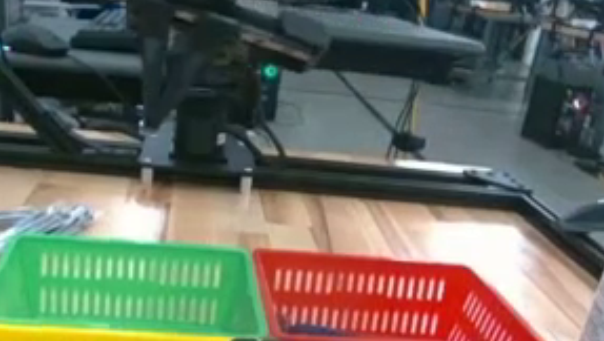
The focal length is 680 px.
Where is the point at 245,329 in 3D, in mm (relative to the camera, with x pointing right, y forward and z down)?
(-32, 380, 90)

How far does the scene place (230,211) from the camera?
26.65 inches

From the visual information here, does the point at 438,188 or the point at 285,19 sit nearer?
the point at 285,19

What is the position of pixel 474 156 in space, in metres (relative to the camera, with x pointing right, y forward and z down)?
(0.996, 4.231, -0.067)

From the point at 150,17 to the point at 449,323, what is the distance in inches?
11.01

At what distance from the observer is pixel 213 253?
435mm

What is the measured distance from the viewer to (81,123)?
0.91 m

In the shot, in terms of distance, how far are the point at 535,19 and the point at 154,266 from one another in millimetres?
4553

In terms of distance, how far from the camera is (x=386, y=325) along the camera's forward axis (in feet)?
1.53

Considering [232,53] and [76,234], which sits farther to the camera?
[76,234]

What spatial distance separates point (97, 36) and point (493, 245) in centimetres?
74.3

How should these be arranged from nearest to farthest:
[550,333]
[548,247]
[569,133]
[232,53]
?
1. [232,53]
2. [550,333]
3. [548,247]
4. [569,133]

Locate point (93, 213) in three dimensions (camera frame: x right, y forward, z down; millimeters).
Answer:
(-194, 615, 39)

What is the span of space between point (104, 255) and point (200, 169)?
325mm

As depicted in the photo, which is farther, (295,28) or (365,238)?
(365,238)

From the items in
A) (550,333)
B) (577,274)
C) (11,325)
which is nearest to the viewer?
(11,325)

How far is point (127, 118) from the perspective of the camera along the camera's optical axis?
1.00m

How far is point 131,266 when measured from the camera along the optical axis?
1.401ft

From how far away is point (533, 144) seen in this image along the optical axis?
460.8cm

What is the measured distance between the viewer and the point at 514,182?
86.0cm

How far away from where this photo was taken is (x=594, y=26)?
4.28 m

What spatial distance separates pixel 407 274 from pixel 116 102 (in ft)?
2.29

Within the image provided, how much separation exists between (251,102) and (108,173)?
0.17 metres
